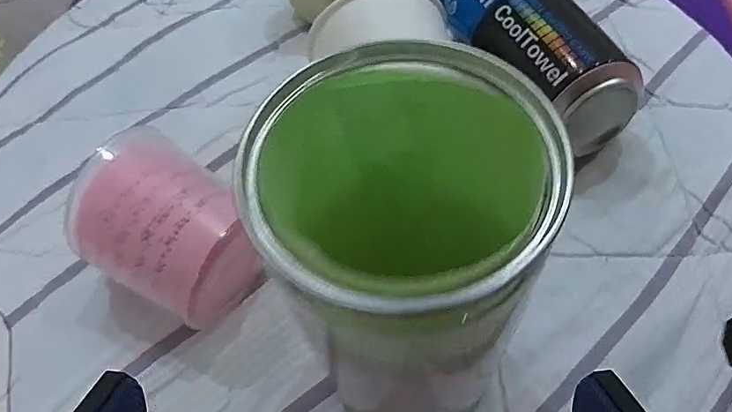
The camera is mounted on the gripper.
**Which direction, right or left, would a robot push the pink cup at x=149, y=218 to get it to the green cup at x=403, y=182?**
right

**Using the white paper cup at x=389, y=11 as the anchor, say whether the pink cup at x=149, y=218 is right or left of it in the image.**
left

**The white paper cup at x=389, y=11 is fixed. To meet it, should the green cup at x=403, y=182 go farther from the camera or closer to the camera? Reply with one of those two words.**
farther

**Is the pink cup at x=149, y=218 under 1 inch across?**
no

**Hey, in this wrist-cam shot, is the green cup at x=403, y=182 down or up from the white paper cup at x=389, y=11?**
down

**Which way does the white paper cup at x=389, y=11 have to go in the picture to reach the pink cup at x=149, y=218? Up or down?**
down

